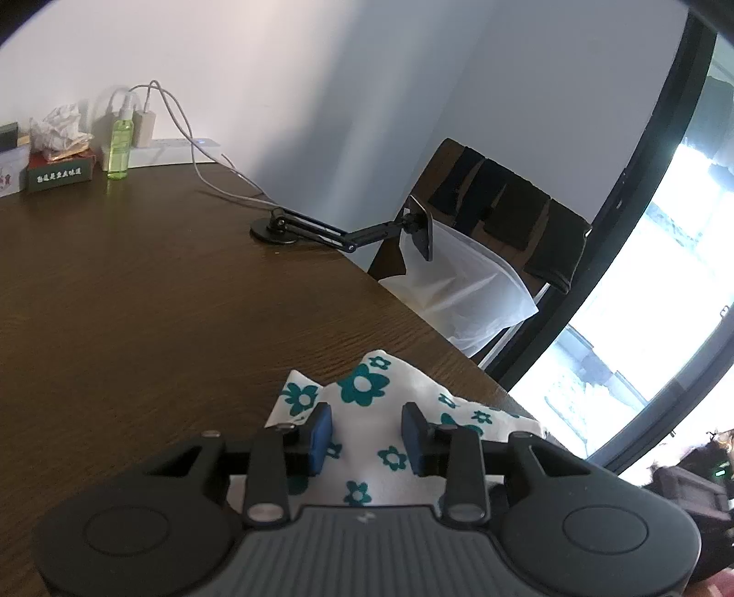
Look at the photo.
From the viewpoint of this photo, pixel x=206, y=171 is forty-six centimetres away.
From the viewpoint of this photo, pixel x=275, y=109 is fifty-seven centimetres away.
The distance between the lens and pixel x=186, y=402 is eighteen centimetres.
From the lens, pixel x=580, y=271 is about ninety-one centimetres away.
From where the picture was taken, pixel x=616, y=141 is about sixty-six centimetres away.
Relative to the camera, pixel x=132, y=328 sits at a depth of twenty centimetres.
